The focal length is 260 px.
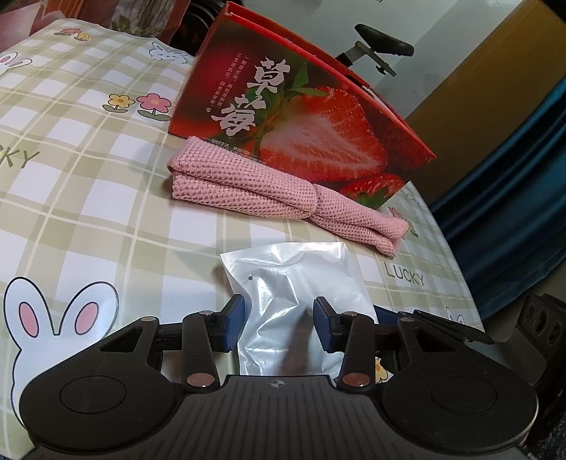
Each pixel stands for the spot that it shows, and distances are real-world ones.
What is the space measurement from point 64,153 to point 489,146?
3.506ft

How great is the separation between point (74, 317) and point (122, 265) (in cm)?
4.5

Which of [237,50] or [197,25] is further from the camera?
[197,25]

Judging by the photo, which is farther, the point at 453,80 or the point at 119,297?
the point at 453,80

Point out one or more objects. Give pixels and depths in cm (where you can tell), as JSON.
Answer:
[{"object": "white plastic pouch", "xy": [293, 279], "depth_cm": 17.3}, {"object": "blue curtain", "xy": [512, 159]}, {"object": "strawberry box", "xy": [301, 130], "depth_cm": 24.8}, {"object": "folded pink knitted cloth", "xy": [247, 191], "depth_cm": 21.1}]

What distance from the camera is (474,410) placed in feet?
0.128

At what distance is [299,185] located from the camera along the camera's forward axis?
0.242 meters

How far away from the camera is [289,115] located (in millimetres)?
232

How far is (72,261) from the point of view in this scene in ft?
0.393

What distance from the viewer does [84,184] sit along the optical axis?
0.149m

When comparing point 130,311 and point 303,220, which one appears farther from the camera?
point 303,220

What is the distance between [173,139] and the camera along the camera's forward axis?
0.742 feet

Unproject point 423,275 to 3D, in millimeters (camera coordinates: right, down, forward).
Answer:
(224, 55, 363)

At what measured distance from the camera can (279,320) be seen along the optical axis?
0.158 m

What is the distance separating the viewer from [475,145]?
67.6 cm

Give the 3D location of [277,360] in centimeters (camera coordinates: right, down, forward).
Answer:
(-0.1, 7.2, 14.7)

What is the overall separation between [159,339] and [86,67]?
0.338m

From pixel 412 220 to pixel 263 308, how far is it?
428 millimetres
